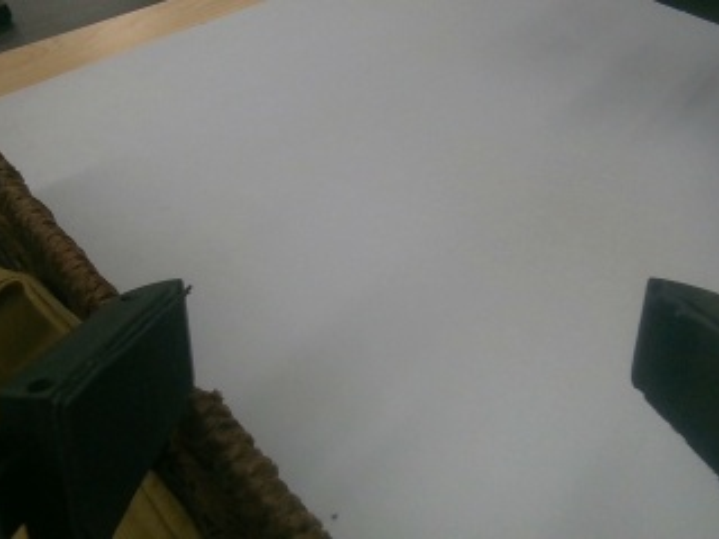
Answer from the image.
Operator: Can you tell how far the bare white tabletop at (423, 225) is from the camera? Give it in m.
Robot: 0.289 m
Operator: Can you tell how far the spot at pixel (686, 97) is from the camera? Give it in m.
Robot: 0.400 m
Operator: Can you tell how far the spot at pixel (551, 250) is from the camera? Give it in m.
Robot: 0.285 m
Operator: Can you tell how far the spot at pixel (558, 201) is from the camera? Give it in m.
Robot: 0.311 m
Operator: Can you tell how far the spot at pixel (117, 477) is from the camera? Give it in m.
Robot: 0.069 m
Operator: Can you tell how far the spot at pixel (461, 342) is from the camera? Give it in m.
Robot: 0.242 m
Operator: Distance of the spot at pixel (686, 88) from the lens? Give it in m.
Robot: 0.408 m
